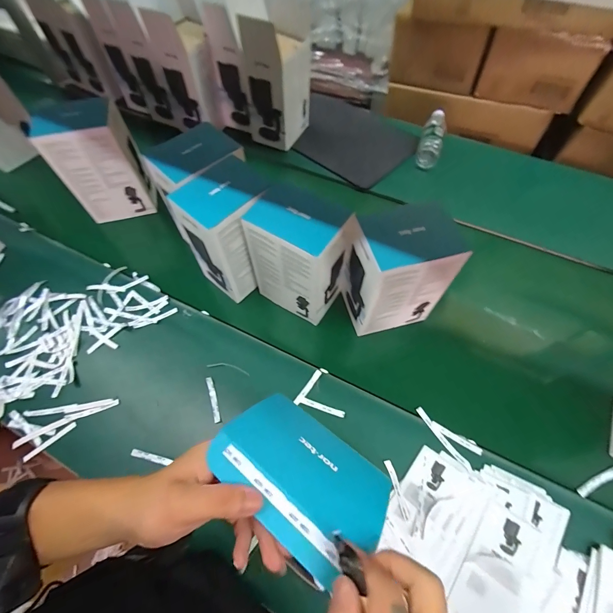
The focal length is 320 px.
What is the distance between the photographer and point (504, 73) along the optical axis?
85.7 centimetres

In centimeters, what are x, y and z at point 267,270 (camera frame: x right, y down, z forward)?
(-7.5, -6.9, 60.8)

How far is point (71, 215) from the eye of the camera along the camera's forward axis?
1228mm

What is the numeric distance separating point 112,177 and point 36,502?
69.0 centimetres

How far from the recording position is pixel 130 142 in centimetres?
74.8

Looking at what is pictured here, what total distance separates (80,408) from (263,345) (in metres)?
0.352

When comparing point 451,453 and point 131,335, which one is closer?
point 451,453

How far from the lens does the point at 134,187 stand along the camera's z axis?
75.9cm

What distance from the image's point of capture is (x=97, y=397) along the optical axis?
59.7cm

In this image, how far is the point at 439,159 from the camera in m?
0.932

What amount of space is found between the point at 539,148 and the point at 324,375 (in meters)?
0.967

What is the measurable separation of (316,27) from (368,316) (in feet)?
4.657

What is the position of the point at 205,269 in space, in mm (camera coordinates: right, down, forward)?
(-220, -81, 692)

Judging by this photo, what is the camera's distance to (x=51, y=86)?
1102 millimetres

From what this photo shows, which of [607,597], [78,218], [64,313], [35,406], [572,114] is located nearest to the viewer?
[607,597]

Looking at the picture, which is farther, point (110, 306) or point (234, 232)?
point (110, 306)

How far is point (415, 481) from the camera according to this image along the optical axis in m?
0.519

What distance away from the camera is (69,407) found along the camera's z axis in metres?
0.588

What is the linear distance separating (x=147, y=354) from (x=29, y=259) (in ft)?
1.384

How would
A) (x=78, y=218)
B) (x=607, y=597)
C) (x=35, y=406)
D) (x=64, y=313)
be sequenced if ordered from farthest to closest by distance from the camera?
(x=78, y=218) > (x=64, y=313) > (x=35, y=406) > (x=607, y=597)

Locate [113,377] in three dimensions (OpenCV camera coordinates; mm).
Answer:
(-371, 136, 614)

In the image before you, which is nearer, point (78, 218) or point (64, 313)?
point (64, 313)

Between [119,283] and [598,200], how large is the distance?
1284mm
